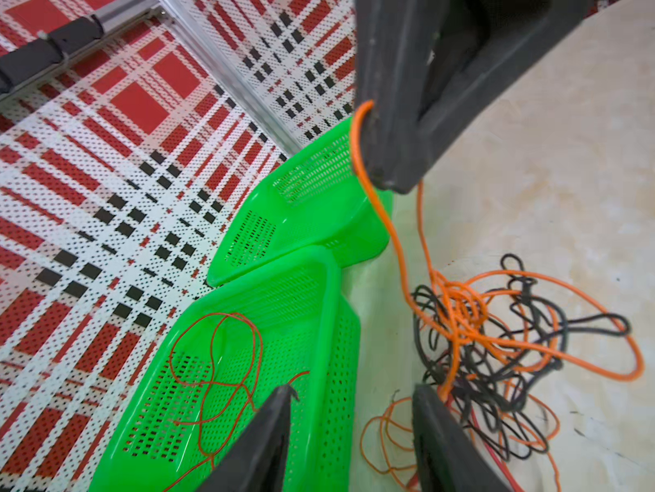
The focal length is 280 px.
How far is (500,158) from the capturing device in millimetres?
333

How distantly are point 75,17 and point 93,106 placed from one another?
142mm

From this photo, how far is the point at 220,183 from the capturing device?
2.124 feet

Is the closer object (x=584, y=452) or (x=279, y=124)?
(x=584, y=452)

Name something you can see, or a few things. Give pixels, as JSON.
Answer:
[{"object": "orange cable", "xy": [395, 241]}, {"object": "black cable", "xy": [505, 383]}]

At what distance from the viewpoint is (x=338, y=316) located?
0.941 ft

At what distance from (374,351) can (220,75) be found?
67.2cm

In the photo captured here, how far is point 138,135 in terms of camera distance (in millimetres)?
542

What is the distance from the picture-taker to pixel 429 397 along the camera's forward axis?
83 mm

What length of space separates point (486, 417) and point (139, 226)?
57.8 centimetres

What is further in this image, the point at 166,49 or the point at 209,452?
the point at 166,49

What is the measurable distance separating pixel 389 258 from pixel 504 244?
0.460ft

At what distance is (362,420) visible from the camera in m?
0.27

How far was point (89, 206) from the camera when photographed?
47.8 centimetres

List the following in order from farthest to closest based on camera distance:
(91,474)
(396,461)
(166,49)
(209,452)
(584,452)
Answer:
(166,49) > (91,474) > (209,452) > (396,461) > (584,452)

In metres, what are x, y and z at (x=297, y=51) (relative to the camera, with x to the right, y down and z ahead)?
(-0.062, -0.390, 0.598)

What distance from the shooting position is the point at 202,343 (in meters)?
0.50

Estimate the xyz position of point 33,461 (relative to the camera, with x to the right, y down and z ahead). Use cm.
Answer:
(-37.9, 26.2, 39.8)
